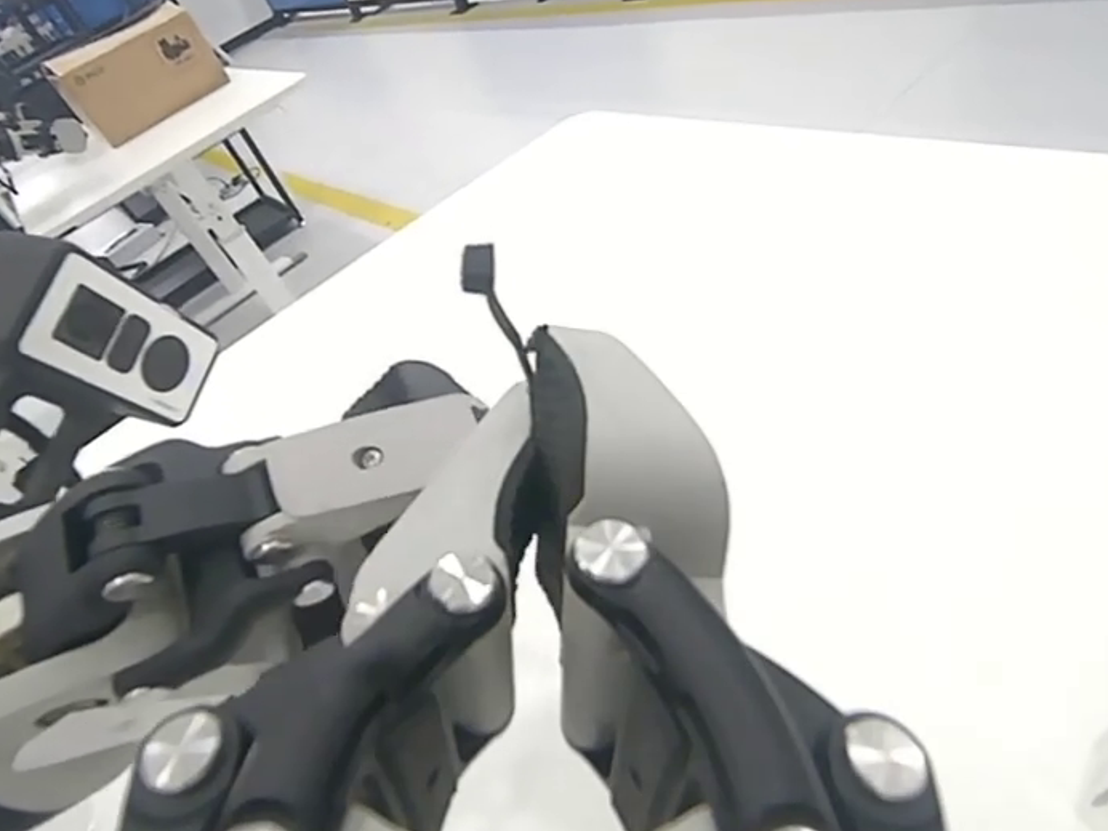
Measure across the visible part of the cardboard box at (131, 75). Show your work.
True size ~ 29.7 cm
Opposite edges: (74, 109), (202, 35)
Size in pixels = sqrt((202 - 74)**2 + (109 - 35)**2) = 148 px
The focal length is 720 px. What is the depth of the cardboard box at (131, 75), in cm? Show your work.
Depth = focal length * true size / size in pixels = 720 * 29.7 / 148 = 144.5 cm
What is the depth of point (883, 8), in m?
1.990
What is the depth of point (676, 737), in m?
0.076
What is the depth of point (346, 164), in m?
2.700
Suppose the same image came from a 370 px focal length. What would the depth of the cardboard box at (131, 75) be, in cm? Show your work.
Depth = focal length * true size / size in pixels = 370 * 29.7 / 148 = 74.2 cm
